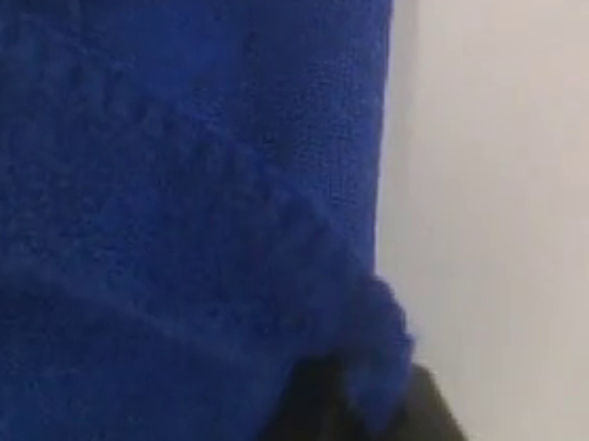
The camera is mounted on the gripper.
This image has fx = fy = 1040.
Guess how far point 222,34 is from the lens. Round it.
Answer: 20 cm
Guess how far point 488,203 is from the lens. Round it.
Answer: 21 cm
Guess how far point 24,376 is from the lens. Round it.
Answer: 19 cm
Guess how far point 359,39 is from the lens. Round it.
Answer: 20 cm
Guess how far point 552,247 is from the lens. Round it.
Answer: 21 cm
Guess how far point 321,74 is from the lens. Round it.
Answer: 19 cm
